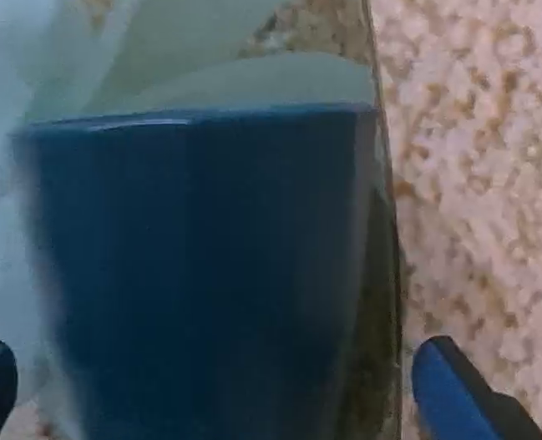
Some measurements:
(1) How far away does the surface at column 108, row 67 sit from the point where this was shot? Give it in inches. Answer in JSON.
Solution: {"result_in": 6.2}
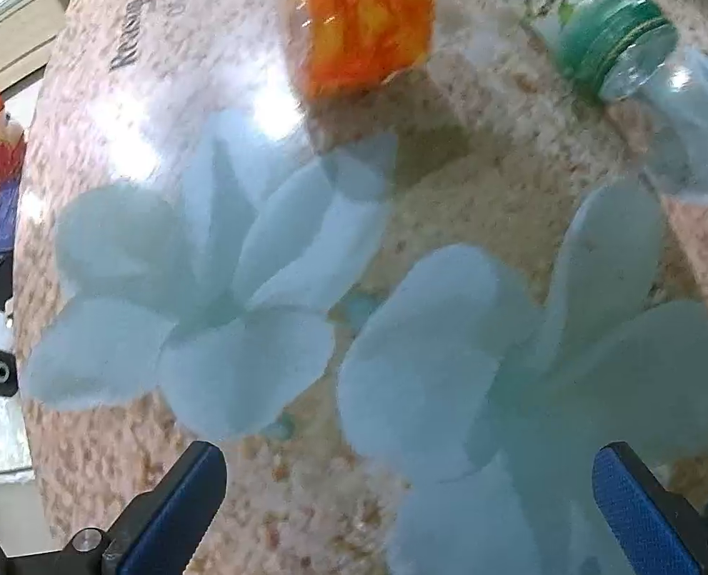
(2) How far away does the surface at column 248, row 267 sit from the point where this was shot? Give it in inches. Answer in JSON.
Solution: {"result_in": 7.0}
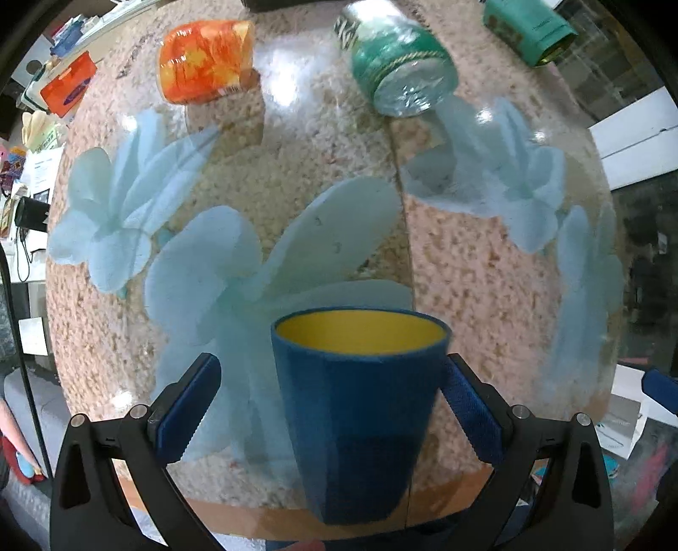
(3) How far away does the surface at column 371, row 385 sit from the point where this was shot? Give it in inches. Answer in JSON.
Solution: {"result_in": 3.0}
